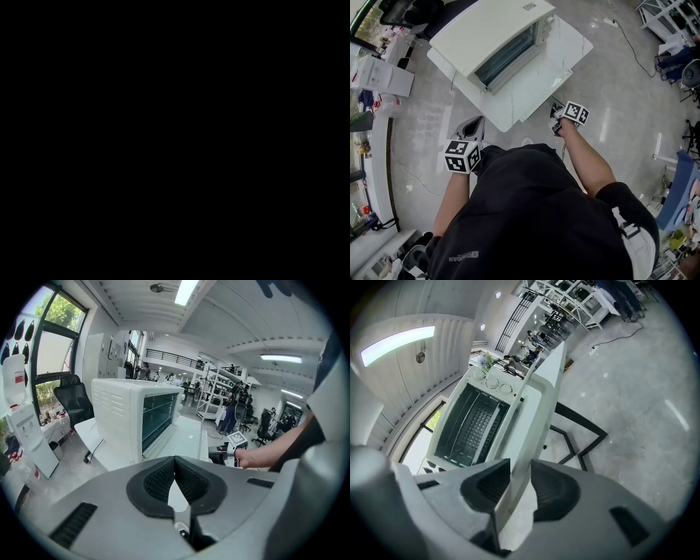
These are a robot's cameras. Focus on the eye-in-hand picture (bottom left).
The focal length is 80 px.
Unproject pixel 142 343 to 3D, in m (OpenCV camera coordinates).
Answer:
(-2.510, -5.830, 4.935)

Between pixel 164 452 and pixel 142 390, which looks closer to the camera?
pixel 142 390

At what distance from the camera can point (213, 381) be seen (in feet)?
7.879

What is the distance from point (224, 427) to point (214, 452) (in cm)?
224.0

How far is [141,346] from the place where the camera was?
5057 mm

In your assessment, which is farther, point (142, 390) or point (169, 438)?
point (169, 438)

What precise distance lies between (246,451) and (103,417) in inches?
21.20

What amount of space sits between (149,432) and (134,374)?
3.902 metres

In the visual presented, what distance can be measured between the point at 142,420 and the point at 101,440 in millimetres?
308

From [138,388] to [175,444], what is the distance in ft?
1.111

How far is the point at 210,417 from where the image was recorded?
2.954m

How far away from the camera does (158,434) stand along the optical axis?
410 mm

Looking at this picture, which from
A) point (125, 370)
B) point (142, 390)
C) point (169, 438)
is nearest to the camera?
point (142, 390)

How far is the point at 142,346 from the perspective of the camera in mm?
5040

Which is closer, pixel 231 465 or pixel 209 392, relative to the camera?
pixel 231 465

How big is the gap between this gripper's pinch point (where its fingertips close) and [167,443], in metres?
0.321

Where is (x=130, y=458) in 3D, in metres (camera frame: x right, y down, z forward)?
(-0.157, 0.144, 0.257)

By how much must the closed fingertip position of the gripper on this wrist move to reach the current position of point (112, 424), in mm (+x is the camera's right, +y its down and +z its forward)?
(-203, -31, 116)

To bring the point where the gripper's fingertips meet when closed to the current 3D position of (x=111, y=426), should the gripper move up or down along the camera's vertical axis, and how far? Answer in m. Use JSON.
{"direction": "up", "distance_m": 0.025}

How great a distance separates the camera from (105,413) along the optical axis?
225 millimetres

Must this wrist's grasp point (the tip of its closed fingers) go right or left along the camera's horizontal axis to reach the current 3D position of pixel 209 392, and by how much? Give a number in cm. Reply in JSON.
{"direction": "right", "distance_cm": 119.7}

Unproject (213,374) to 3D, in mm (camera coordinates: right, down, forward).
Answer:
(1341, -1474, 2492)

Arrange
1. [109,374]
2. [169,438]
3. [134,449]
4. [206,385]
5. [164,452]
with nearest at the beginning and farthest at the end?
[134,449] → [164,452] → [169,438] → [109,374] → [206,385]

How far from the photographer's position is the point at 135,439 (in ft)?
0.684

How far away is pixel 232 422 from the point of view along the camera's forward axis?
205.1 cm

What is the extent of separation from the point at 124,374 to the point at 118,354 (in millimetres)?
746

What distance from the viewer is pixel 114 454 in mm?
279
